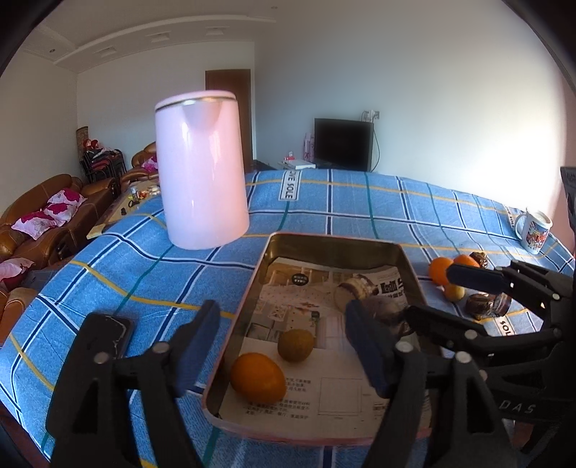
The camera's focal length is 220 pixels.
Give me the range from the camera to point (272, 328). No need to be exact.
about 7 in

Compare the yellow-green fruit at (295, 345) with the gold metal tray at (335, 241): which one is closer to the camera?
the yellow-green fruit

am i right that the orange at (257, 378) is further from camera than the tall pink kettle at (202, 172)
no

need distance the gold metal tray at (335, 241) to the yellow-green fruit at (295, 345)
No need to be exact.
about 5 in

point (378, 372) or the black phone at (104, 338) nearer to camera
point (378, 372)

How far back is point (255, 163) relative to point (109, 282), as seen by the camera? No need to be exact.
about 160 in

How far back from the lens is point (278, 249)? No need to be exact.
about 10 in

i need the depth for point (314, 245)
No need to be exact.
about 10 in

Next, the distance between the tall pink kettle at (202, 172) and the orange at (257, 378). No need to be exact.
about 9 in

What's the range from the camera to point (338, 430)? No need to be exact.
about 4 in

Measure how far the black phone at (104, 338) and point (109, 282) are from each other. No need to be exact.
about 4 in

